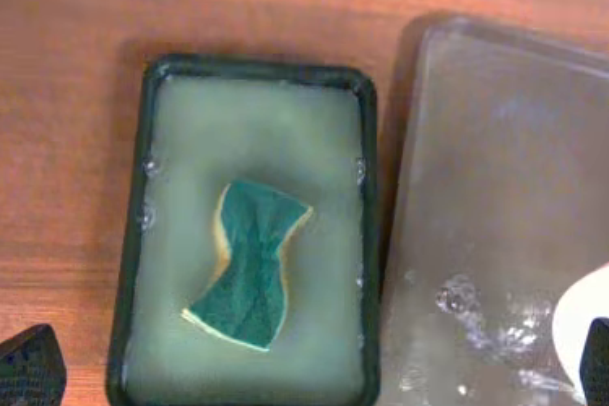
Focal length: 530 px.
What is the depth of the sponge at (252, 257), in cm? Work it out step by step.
Physical span: about 11.5 cm
Edge pixels: (226, 338), (274, 189)
Span in pixels = sqrt((274 - 226)^2 + (338 - 189)^2) = 157 px
Distance from the camera = focal length * physical span / span in pixels = 530 * 11.5 / 157 = 38.8 cm
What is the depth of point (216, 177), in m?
0.428
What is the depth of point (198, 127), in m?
0.438
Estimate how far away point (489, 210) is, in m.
0.467
